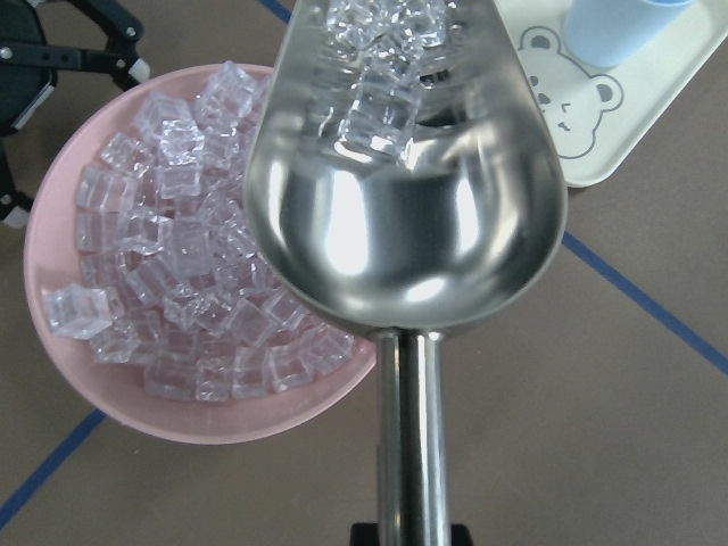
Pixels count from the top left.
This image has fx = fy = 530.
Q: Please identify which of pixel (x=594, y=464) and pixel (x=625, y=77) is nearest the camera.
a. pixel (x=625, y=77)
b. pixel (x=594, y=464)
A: b
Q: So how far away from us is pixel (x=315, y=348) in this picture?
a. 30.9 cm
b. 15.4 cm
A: a
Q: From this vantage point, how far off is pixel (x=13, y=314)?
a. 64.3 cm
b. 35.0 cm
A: b
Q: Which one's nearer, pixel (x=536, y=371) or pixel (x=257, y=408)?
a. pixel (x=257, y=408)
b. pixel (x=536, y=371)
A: a
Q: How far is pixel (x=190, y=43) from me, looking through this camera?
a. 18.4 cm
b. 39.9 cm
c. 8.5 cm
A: b
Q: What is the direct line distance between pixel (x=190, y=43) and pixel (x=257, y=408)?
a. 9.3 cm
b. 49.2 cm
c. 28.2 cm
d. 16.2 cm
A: c
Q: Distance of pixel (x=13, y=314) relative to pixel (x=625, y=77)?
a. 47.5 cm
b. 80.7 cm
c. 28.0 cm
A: a
